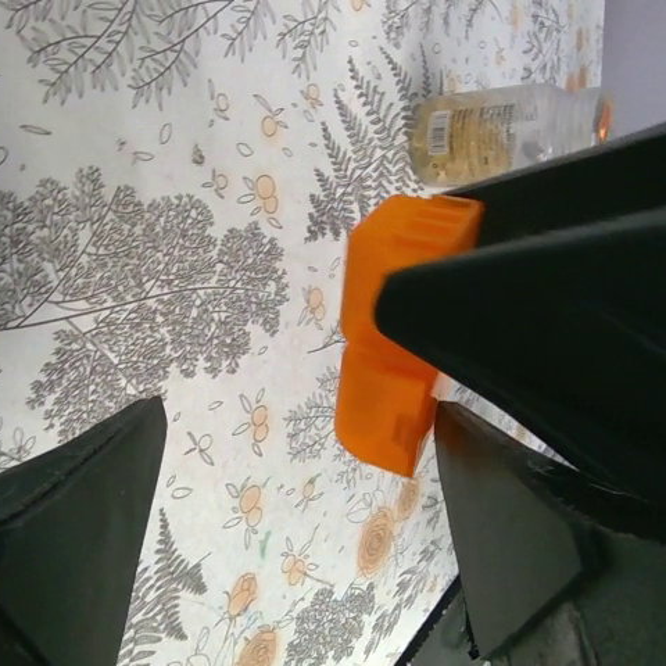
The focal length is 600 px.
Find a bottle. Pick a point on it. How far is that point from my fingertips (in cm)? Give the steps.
Where the fingertips would meet: pixel (296, 414), depth ≈ 14.9 cm
Bottle: pixel (487, 132), depth ≈ 30.1 cm
Forward = object depth - fingertip depth = 30.1 - 14.9 = 15.2 cm
Right of the fingertips ≈ 9.5 cm
Down from the fingertips ≈ -12.4 cm
Straight-line distance = sqrt(forward^2 + right^2 + down^2) = sqrt(15.2^2 + 9.5^2 + (-12.4)^2) = 21.8 cm
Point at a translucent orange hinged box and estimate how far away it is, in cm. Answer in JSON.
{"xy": [418, 229], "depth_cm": 12.1}
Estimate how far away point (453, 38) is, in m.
0.35
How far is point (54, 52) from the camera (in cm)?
16.8
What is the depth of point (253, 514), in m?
0.26
